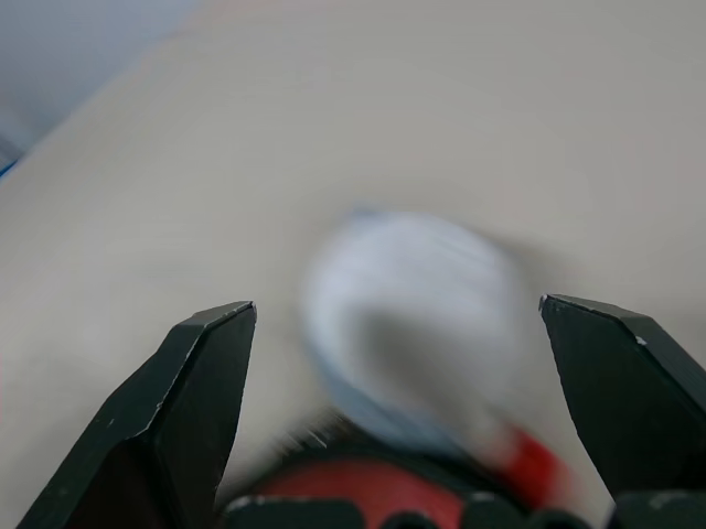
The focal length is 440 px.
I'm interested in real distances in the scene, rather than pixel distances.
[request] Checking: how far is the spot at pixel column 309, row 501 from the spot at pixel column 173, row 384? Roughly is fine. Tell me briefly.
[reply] Approximately 27 mm.
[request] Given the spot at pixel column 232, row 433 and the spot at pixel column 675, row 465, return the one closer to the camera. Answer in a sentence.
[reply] The spot at pixel column 675, row 465 is closer to the camera.
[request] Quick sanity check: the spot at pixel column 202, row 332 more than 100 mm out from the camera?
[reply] no
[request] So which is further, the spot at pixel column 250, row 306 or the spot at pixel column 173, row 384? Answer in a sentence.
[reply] The spot at pixel column 250, row 306, it's more distant.
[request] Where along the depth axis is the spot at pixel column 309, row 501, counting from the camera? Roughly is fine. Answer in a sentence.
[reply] Its depth is about 51 mm.
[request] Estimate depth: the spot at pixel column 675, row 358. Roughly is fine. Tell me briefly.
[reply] 67 mm or so.
